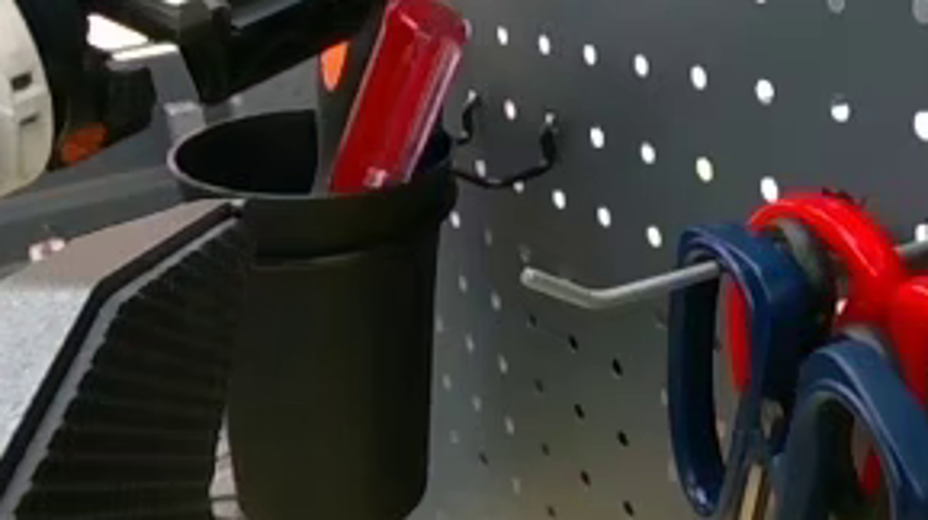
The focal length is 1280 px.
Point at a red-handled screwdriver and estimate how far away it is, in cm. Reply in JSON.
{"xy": [393, 88], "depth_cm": 34.5}
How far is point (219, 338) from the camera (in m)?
0.096
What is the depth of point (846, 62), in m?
0.258
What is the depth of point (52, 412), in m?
0.071
